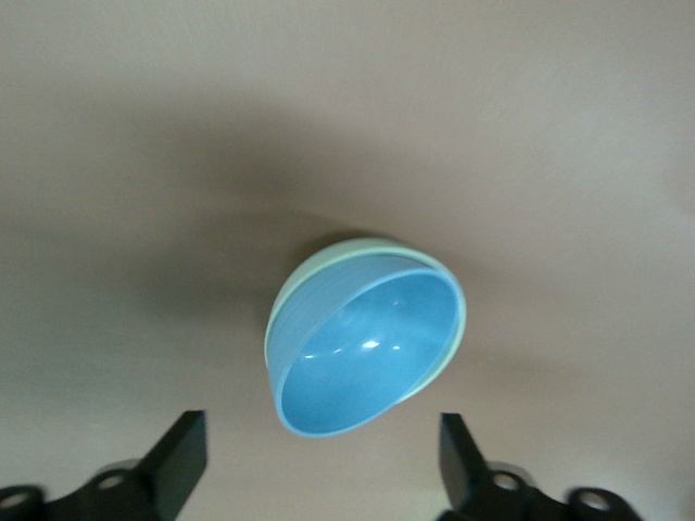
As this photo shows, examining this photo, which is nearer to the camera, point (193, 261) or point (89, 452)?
point (193, 261)

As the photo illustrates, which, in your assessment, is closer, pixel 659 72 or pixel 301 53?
pixel 301 53

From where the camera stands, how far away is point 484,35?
250 mm

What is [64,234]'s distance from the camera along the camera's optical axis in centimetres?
24.6

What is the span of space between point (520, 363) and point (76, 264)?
0.37 meters

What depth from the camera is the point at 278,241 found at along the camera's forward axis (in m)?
0.28

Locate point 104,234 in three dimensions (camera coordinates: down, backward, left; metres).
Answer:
(-0.018, -0.251, 0.148)

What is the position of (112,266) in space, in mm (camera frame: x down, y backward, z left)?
(1, -261, 149)

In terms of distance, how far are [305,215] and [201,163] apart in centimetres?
7.1

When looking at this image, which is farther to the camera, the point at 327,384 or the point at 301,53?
the point at 327,384

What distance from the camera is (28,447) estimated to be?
1.024 feet

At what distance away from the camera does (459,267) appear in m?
0.33

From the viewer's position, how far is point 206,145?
0.24 meters

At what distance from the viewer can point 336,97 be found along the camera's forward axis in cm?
24.9

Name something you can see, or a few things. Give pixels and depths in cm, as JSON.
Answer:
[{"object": "blue bowl", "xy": [365, 358], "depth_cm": 31.7}, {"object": "green bowl", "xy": [326, 258], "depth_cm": 27.0}]

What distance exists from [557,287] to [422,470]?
0.784 ft

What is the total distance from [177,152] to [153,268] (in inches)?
3.03

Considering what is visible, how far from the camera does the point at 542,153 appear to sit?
299 mm
